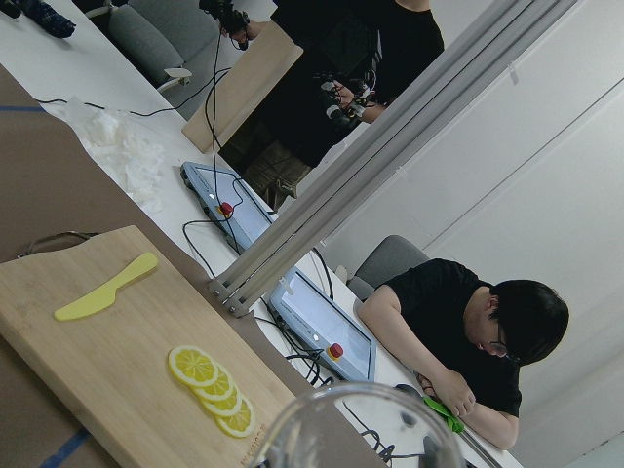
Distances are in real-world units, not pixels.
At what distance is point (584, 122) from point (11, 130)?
2.38 metres

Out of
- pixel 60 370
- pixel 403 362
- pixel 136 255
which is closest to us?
pixel 60 370

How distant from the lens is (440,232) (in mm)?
2484

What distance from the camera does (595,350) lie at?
7.420 ft

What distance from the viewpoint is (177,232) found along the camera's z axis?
0.90 meters

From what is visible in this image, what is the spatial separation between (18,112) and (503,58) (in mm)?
636

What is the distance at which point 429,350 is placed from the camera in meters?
1.30

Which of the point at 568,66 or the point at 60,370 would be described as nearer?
the point at 60,370

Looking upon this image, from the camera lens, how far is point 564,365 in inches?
92.57

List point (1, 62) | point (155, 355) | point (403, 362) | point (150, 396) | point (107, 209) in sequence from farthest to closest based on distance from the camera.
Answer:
point (403, 362) → point (1, 62) → point (107, 209) → point (155, 355) → point (150, 396)

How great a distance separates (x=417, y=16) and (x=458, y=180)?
1085 mm

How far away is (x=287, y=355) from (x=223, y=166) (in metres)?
0.66

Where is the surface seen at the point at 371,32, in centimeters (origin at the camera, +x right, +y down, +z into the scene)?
(14.5, -49.2, 111.1)

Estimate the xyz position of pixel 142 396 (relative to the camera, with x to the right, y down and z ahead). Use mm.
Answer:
(-163, 157, 431)

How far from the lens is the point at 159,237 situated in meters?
0.65

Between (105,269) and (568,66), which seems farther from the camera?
(568,66)

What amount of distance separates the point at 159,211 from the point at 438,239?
1.88 m

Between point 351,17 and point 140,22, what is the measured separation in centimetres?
153.2

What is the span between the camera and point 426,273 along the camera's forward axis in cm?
133.0

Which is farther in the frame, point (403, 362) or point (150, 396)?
point (403, 362)

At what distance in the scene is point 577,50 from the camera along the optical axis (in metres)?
2.12

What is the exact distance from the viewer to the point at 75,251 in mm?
498

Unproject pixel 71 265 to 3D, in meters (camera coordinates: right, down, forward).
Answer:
(-0.258, 0.036, 0.480)
